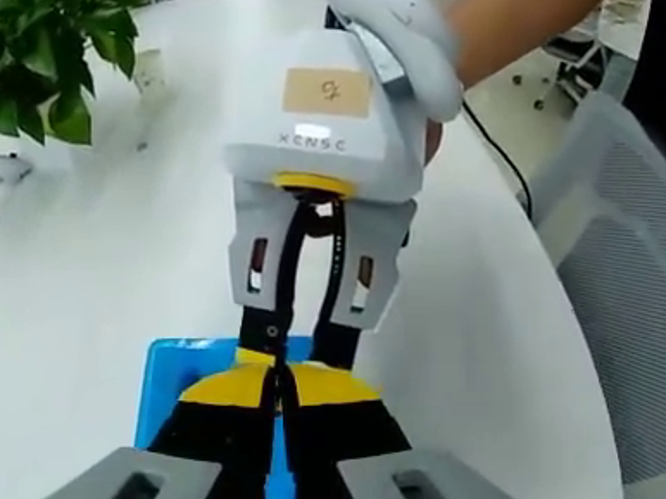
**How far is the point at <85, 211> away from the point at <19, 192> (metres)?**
0.180

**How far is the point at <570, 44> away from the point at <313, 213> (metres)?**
2.126

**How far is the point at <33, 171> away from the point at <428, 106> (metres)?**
0.629

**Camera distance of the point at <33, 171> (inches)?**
17.5

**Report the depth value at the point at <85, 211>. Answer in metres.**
0.388

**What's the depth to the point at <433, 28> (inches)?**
3.7

